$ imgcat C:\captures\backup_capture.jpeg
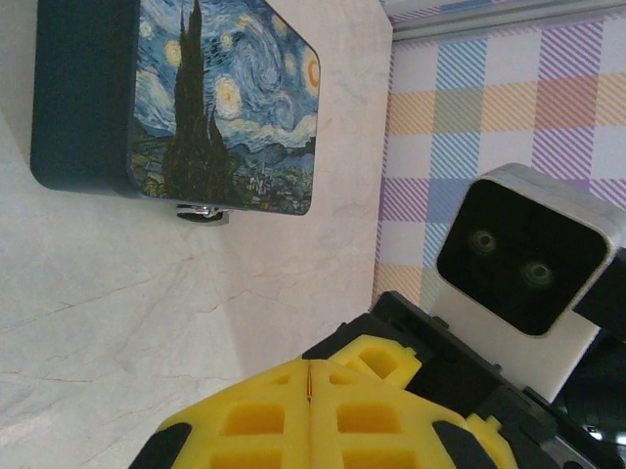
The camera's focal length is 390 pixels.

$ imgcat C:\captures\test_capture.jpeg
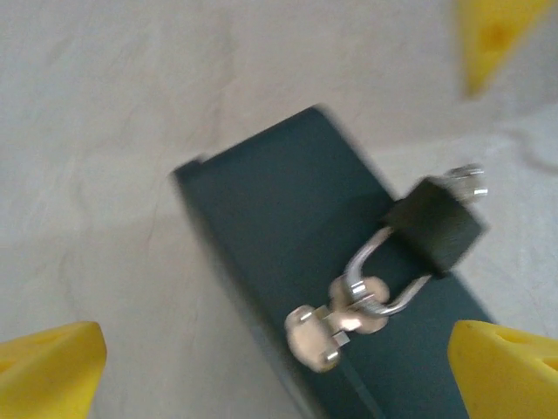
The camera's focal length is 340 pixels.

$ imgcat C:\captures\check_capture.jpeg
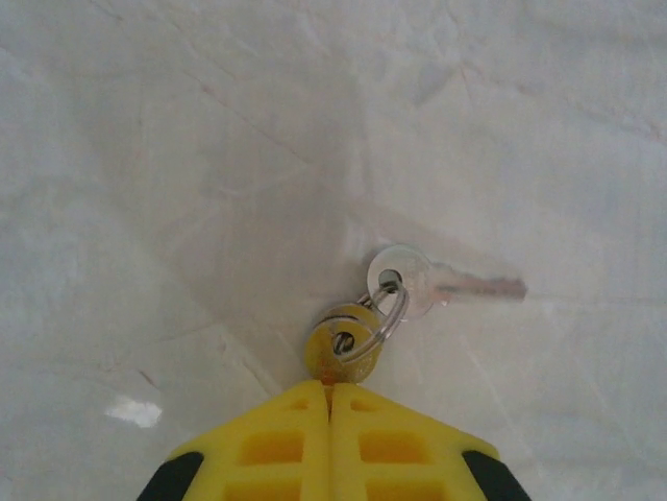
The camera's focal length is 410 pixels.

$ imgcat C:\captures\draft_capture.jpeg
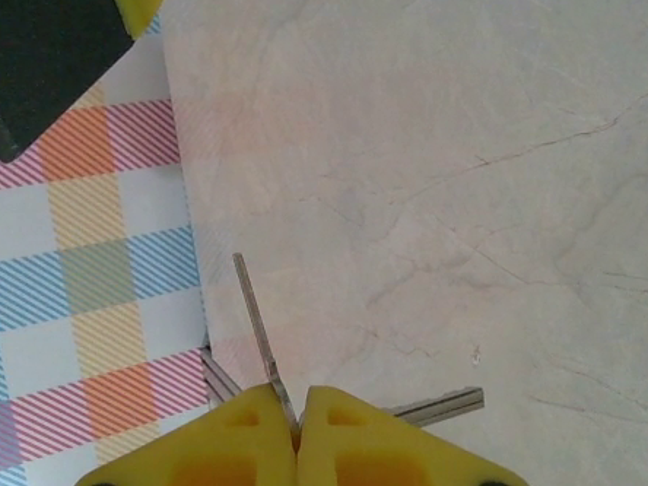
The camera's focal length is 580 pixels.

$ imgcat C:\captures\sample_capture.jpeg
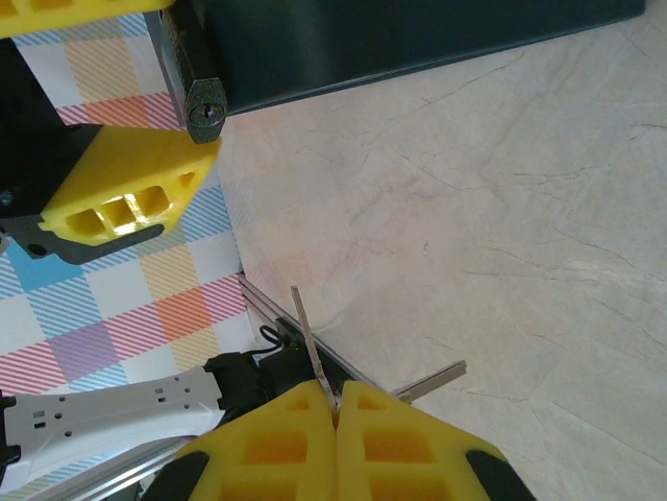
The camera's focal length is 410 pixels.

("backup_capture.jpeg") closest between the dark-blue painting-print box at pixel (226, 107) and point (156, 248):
the dark-blue painting-print box at pixel (226, 107)
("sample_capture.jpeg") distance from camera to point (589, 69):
15.1 centimetres
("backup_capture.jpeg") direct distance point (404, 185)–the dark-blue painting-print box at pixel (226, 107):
61.7 centimetres
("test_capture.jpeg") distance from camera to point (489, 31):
8.5 centimetres
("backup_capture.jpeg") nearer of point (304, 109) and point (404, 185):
point (304, 109)
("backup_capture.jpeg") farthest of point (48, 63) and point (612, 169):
point (612, 169)
